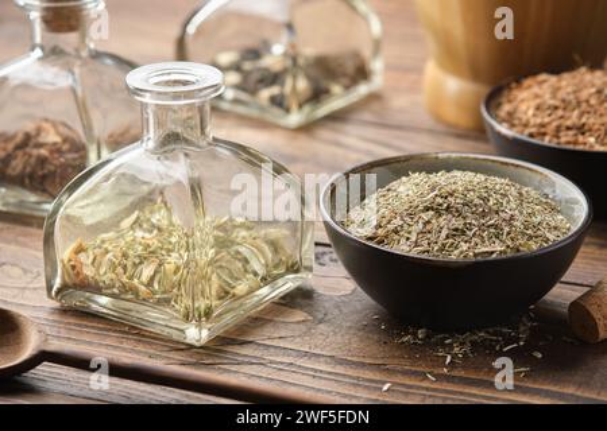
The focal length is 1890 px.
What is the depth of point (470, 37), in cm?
96.5
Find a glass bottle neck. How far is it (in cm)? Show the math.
Pixel: (176, 125)
Edge pixels: (143, 128), (209, 123)
Size in pixels = sqrt((209 - 143)^2 + (128 - 123)^2) = 66 px
Actual size: about 2.7 cm
Depth = focal length * actual size / size in pixels = 1890 * 2.7 / 66 = 77.3 cm
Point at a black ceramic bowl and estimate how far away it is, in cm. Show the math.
Pixel: (455, 278)
Edge pixels: (333, 245), (579, 248)
Size in pixels = sqrt((579 - 333)^2 + (248 - 245)^2) = 246 px
Actual size: about 9.8 cm
Depth = focal length * actual size / size in pixels = 1890 * 9.8 / 246 = 75.3 cm
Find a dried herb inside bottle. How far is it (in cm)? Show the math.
Pixel: (178, 261)
Edge pixels: (62, 264), (294, 259)
Size in pixels = sqrt((294 - 62)^2 + (264 - 259)^2) = 232 px
Actual size: about 9.6 cm
Depth = focal length * actual size / size in pixels = 1890 * 9.6 / 232 = 78.2 cm
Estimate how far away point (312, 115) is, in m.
1.016
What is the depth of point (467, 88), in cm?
99.5
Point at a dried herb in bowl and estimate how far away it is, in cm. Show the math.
Pixel: (457, 217)
Edge pixels: (350, 214), (568, 222)
Size in pixels = sqrt((568 - 350)^2 + (222 - 214)^2) = 218 px
Actual size: about 8.9 cm
Depth = focal length * actual size / size in pixels = 1890 * 8.9 / 218 = 77.2 cm
